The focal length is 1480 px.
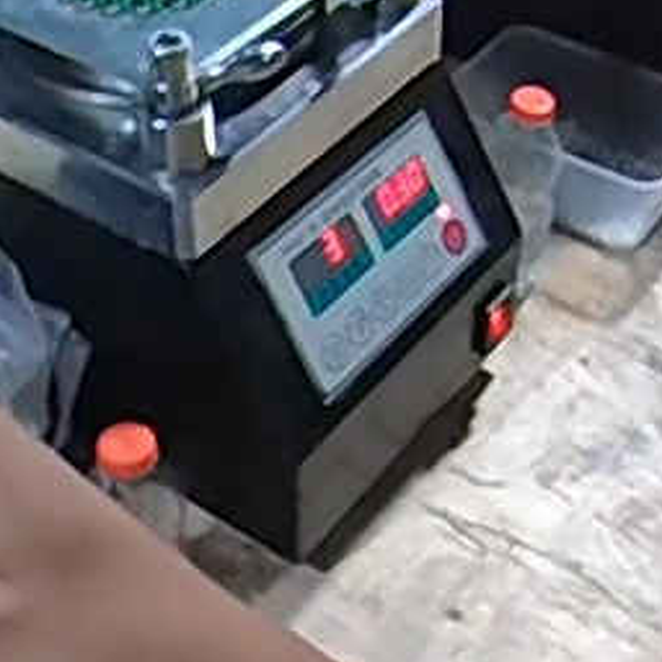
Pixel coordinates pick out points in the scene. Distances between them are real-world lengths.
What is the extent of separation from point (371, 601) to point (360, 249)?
184 millimetres

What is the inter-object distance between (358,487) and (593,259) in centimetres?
24.7

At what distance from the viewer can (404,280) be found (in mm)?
783

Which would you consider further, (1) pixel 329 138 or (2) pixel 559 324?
(2) pixel 559 324

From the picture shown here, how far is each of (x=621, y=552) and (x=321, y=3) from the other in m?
0.335

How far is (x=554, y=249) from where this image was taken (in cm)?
97.9

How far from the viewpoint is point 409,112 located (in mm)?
786

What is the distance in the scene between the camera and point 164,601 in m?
0.314

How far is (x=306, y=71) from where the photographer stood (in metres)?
0.731

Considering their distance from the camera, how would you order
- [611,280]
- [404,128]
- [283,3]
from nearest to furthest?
1. [283,3]
2. [404,128]
3. [611,280]

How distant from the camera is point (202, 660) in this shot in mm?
312

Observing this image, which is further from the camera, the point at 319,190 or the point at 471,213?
the point at 471,213

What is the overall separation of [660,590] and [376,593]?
0.493 feet

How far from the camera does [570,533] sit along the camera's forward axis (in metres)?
0.820

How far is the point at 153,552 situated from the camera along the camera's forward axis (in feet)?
1.052

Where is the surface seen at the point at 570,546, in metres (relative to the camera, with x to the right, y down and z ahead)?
(0.130, 0.117, 0.815)

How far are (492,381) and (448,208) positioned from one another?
0.137 m

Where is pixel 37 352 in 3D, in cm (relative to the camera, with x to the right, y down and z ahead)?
(-14.5, 1.1, 73.8)

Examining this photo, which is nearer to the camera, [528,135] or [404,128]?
[404,128]

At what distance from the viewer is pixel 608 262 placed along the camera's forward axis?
0.983 metres

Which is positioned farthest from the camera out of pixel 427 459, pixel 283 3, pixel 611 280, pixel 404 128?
pixel 611 280

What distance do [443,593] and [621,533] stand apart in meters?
0.107

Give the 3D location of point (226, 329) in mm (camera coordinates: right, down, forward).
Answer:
(-50, -1, 711)
